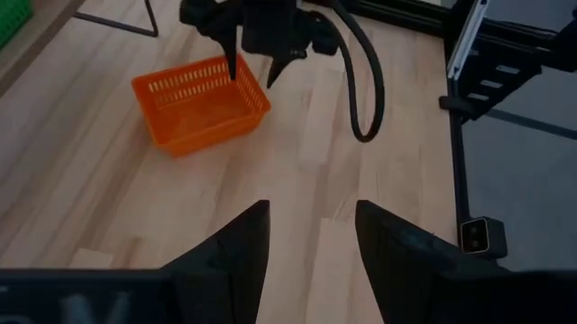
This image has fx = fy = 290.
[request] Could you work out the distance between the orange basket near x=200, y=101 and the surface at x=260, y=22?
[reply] 7.9 in
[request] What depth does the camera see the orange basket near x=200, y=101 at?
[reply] 17.5 in
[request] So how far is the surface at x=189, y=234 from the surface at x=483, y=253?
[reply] 14.4 in
